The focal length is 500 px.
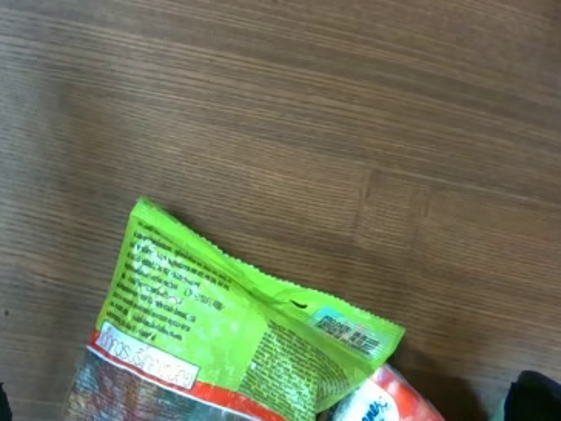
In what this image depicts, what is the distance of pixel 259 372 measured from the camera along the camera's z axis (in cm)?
22.0

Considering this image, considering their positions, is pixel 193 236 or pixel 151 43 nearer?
pixel 193 236

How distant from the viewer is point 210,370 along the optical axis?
0.721 ft

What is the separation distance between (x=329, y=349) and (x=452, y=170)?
128 mm

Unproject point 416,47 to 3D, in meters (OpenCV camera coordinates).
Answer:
(0.077, -0.092, 0.288)

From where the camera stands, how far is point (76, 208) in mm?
248

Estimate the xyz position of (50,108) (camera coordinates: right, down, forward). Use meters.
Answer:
(-0.116, -0.051, 0.247)

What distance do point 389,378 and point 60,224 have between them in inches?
7.13

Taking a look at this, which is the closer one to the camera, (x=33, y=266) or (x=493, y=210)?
(x=33, y=266)

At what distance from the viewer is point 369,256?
0.277 meters

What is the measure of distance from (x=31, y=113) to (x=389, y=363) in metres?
0.229

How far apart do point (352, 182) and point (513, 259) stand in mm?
107

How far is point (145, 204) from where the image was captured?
0.753 ft

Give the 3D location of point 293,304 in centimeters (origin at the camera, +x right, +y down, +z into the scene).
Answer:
(0.6, 4.3, 23.1)

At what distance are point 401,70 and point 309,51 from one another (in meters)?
0.054

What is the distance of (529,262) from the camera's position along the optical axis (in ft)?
0.972

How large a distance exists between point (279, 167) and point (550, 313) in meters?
0.183

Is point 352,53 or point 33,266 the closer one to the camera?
point 33,266

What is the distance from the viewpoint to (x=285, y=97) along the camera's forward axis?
0.272 metres

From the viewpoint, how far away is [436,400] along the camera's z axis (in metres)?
0.281

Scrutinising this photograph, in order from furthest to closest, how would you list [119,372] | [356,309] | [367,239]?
1. [367,239]
2. [356,309]
3. [119,372]

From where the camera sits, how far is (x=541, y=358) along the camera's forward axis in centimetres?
29.5

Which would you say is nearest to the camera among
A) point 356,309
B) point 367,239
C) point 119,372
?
point 119,372
